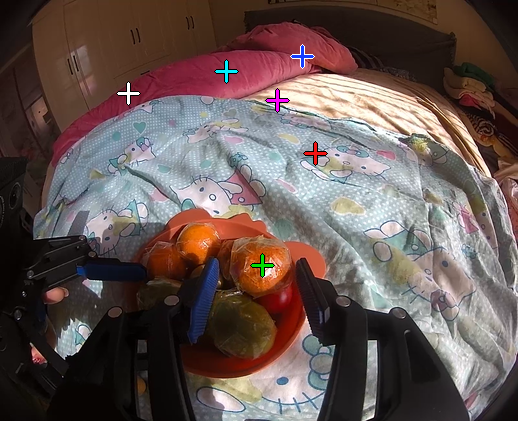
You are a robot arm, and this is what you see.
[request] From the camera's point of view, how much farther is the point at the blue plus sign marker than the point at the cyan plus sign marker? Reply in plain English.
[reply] The point at the blue plus sign marker is 7.4 inches farther back.
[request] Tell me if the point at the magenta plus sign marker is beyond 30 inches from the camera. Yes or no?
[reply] No
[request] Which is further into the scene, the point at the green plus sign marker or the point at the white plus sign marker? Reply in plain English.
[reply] The point at the white plus sign marker is more distant.
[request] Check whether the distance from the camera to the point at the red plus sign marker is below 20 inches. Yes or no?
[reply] Yes
